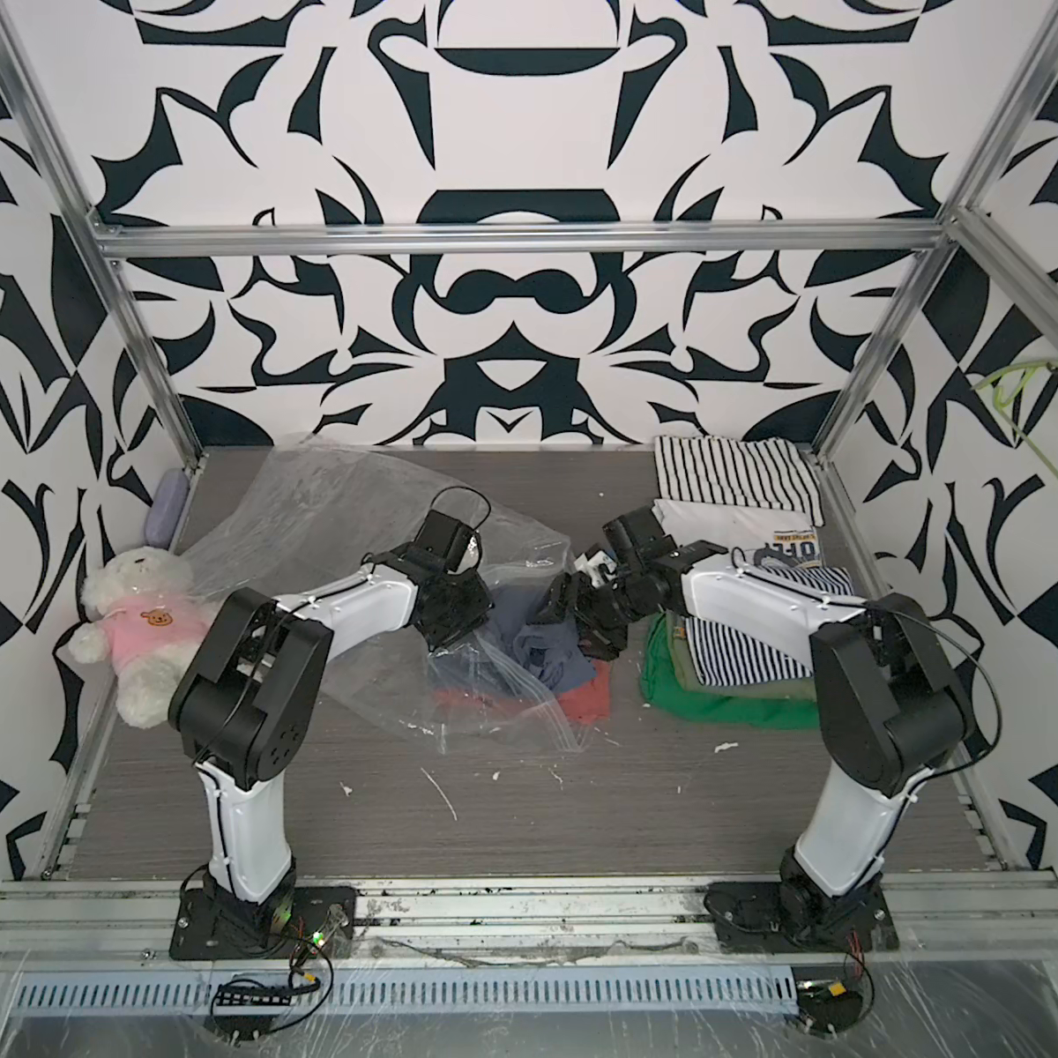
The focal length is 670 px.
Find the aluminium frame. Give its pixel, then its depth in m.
(816, 964), 0.735 m
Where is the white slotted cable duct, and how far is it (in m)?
(340, 990), 0.714 m
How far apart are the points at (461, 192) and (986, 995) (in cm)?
113.1
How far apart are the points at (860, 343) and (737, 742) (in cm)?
69.6
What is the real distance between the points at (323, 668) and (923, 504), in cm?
93.2
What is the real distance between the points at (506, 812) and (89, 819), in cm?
51.9
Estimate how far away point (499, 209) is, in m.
0.933
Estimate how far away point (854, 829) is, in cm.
57.7
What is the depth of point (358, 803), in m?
0.839
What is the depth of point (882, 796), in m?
0.521
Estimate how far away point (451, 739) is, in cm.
83.6
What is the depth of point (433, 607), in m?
0.747
